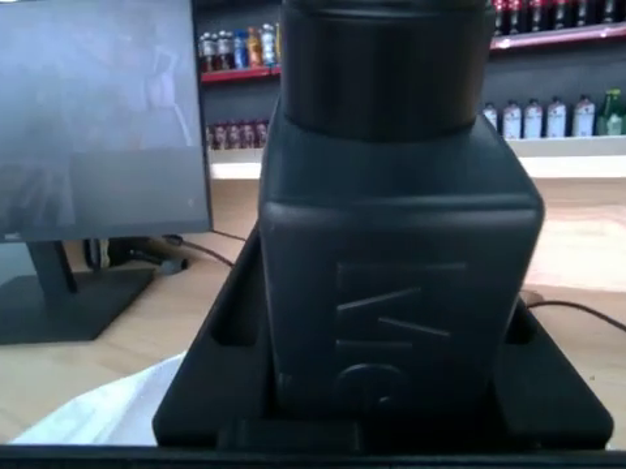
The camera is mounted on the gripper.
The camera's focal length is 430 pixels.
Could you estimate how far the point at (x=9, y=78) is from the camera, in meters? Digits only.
0.525
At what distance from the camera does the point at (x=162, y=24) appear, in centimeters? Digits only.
48.0
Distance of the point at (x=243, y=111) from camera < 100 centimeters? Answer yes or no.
No.
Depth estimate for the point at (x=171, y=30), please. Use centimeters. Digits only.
48.1
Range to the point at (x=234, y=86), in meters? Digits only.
1.861
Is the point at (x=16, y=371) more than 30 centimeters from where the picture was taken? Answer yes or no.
Yes.
